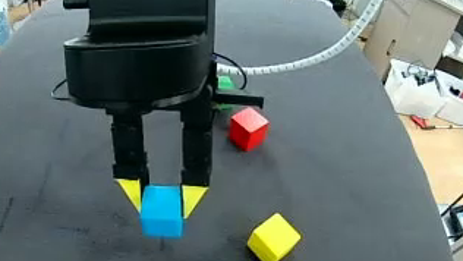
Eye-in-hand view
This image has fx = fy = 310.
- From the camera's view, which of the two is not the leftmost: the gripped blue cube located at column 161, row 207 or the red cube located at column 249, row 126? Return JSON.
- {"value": "the red cube"}
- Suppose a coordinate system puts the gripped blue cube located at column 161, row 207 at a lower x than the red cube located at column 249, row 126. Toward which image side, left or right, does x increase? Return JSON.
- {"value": "right"}
